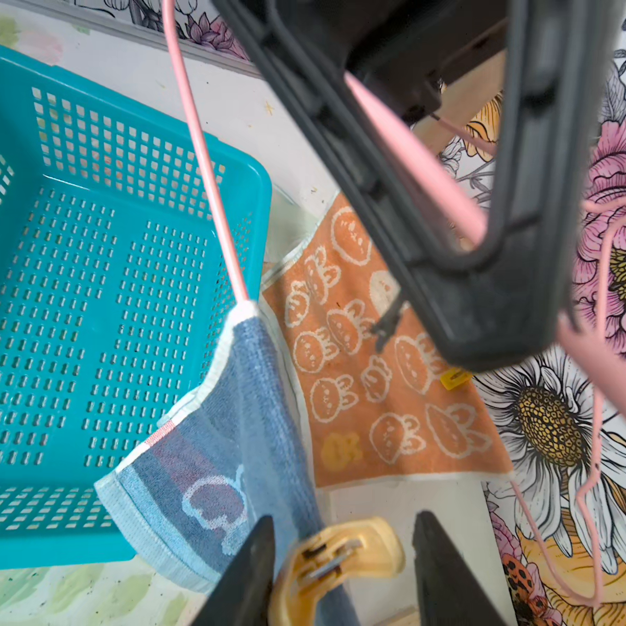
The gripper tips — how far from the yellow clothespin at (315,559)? 1.3 cm
